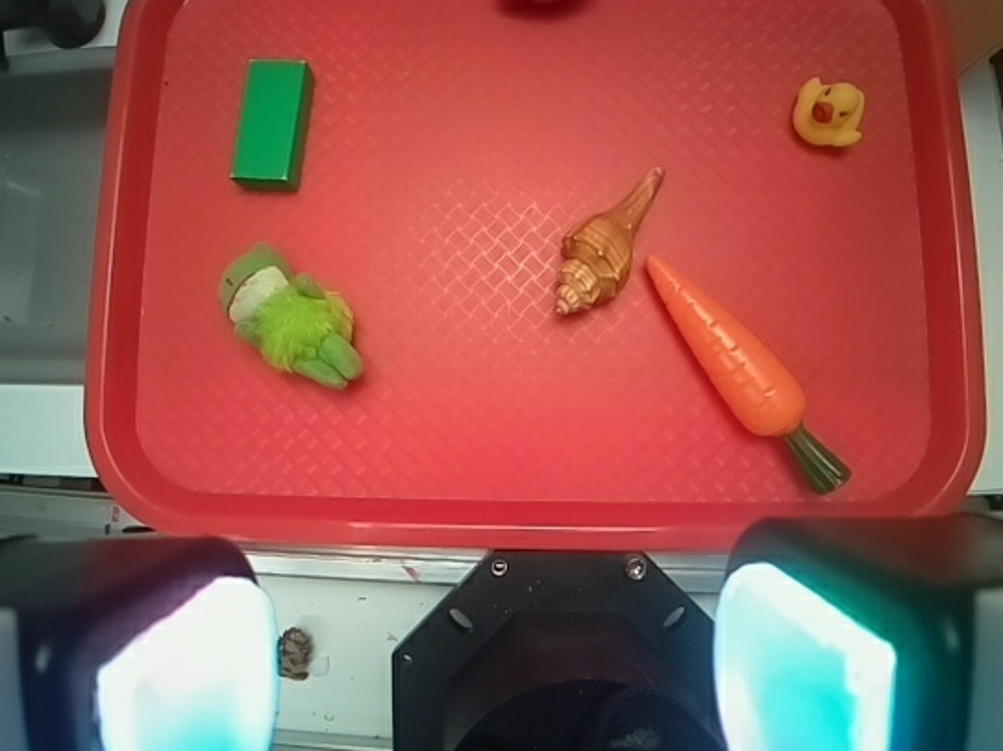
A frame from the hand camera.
the tray physical width	25.0 centimetres.
distance between the tray seen at (522, 478) and the duck seen at (826, 113)	22.1 centimetres.
est. length of the tray	40.3 centimetres.
